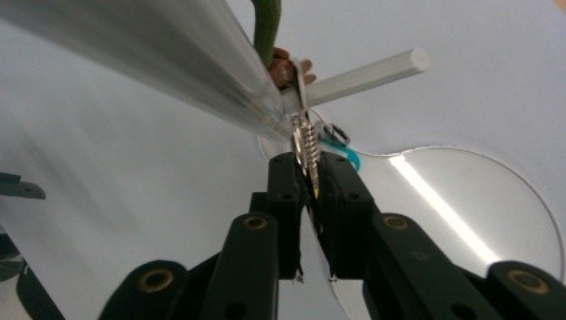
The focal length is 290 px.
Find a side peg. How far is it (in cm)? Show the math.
Location: (374, 71)
Edges: (307, 97), (428, 57)
Span in the image = √((428 − 307)² + (97 − 57)²) = 127 px
Real span ≈ 3.7 cm
Depth = focal length × real span ÷ span in the image = 290 × 3.7 ÷ 127 = 8.4 cm
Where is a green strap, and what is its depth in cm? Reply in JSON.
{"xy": [267, 27], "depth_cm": 8.5}
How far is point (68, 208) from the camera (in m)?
0.283
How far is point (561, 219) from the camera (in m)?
0.218
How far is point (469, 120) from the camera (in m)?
0.228
